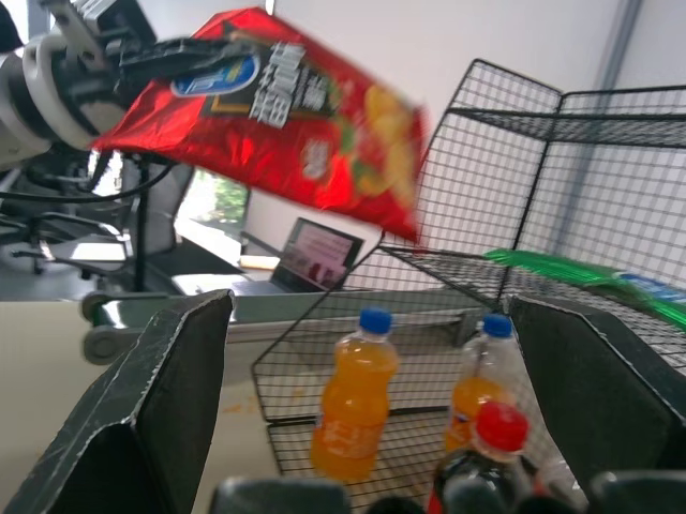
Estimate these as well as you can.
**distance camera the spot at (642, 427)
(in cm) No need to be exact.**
6 centimetres

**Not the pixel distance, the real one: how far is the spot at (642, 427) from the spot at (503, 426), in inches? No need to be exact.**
8 inches

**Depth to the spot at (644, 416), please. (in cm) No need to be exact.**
6 centimetres

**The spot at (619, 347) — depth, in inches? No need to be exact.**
3 inches

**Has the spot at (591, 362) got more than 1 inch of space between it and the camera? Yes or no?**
yes

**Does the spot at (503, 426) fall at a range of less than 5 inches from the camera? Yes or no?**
no

